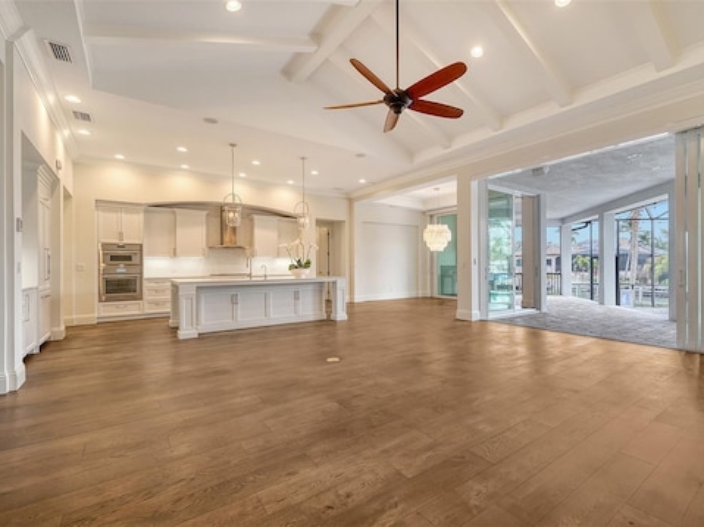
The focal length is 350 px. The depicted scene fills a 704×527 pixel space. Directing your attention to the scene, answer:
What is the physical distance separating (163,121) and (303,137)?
205cm

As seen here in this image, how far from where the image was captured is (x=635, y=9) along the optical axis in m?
3.31

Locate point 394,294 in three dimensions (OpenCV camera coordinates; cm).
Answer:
(148, 102, 1126)

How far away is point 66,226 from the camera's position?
6772mm

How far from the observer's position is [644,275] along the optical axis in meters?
10.1

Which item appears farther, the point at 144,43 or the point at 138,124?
the point at 138,124

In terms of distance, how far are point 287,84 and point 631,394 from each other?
5958 mm

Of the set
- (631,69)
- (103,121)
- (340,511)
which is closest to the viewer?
(340,511)

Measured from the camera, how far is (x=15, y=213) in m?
3.43

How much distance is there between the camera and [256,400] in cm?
293

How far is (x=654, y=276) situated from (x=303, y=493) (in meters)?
12.4

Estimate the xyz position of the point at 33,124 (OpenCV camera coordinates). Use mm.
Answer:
(-3502, -1550, 4176)

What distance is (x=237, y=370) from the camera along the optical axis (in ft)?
12.4

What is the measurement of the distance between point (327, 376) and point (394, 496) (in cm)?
191

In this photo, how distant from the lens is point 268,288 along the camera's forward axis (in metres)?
6.49

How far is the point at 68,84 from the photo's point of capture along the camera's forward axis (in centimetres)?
451

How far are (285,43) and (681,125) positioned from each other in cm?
511

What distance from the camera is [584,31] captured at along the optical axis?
12.6ft

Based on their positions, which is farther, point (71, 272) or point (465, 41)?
point (71, 272)

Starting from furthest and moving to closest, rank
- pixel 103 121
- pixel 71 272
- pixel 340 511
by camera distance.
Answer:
pixel 71 272, pixel 103 121, pixel 340 511

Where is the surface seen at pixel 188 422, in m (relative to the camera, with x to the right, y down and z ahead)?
(-1.14, 1.13, 2.57)

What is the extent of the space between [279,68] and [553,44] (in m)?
3.80

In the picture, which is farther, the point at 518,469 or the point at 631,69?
the point at 631,69
